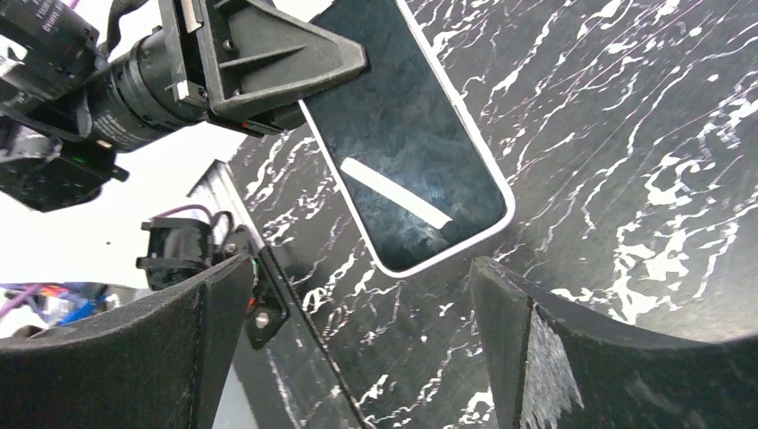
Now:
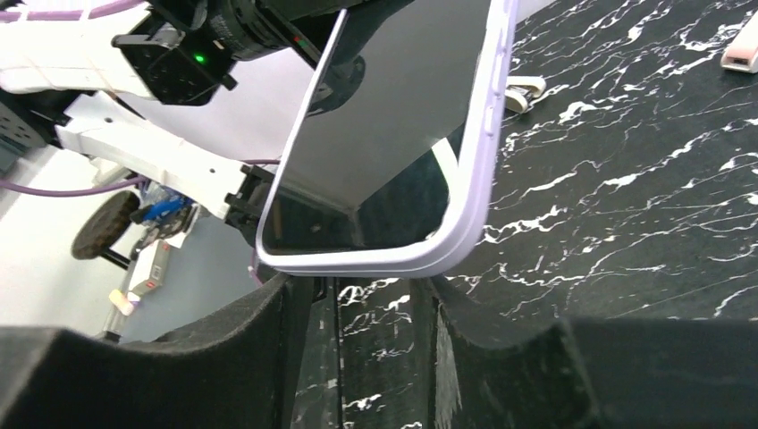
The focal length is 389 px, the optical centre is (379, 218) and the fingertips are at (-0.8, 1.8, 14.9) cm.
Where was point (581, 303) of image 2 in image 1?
[523, 198]
